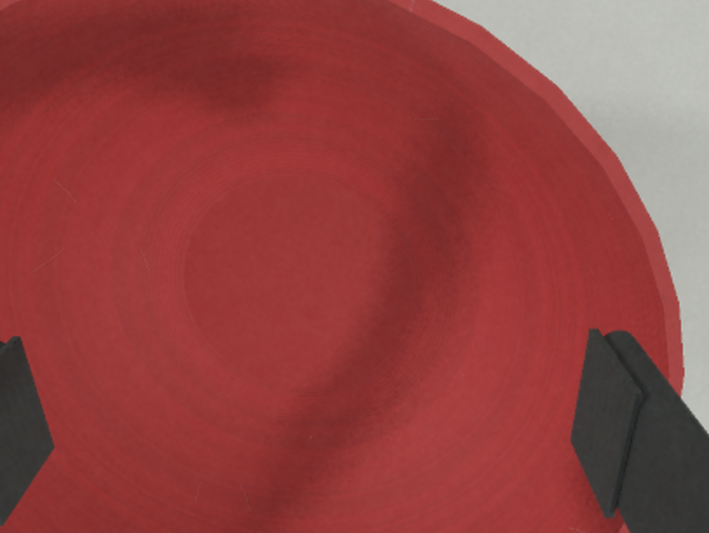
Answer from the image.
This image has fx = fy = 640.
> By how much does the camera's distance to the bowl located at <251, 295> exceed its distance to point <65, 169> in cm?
3.8 centimetres
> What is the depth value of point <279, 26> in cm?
14.7 centimetres
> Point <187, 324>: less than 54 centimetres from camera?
Yes
